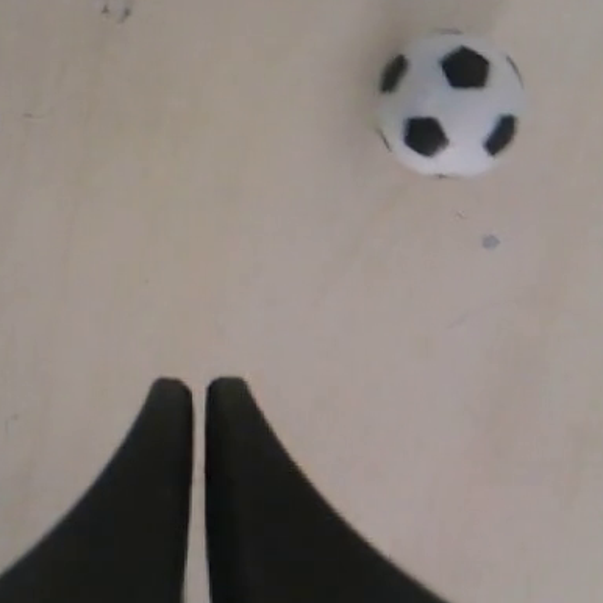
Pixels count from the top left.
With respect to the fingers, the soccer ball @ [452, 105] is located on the right.
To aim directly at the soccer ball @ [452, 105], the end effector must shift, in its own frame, up.
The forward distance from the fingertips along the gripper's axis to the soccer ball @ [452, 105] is 7 centimeters.
